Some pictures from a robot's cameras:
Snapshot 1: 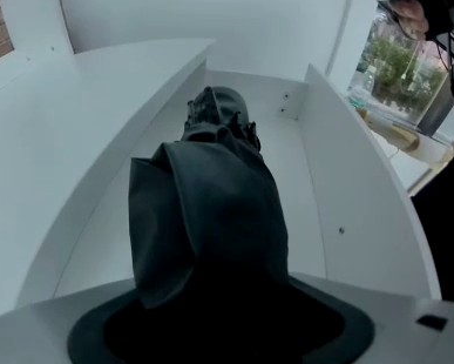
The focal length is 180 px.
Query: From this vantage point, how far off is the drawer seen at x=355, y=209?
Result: 5.5 in
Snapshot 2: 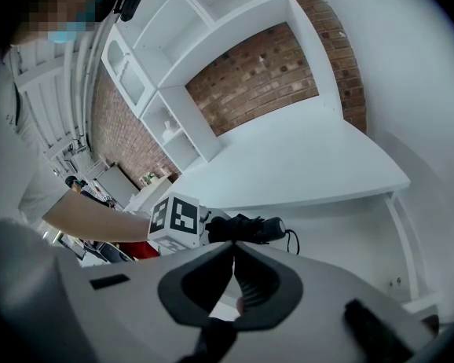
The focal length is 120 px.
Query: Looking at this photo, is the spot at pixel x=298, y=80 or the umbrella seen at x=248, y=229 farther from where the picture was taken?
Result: the spot at pixel x=298, y=80
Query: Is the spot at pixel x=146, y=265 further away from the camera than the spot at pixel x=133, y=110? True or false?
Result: false
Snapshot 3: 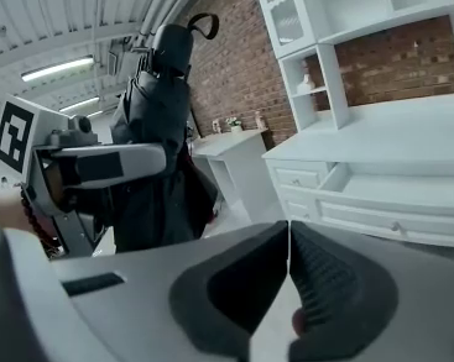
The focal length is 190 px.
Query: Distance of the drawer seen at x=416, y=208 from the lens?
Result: 12.5 in
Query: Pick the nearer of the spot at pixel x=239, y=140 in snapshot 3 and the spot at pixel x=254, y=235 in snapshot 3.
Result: the spot at pixel x=254, y=235 in snapshot 3
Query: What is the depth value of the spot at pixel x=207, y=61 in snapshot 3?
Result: 78.9 in
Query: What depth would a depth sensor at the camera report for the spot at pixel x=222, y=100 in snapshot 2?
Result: 28.5 in
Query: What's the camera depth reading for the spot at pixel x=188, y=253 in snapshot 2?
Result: 3.2 in
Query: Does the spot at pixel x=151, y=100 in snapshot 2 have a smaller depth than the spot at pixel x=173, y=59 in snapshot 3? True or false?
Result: false
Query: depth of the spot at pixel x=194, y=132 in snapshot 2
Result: 26.4 in
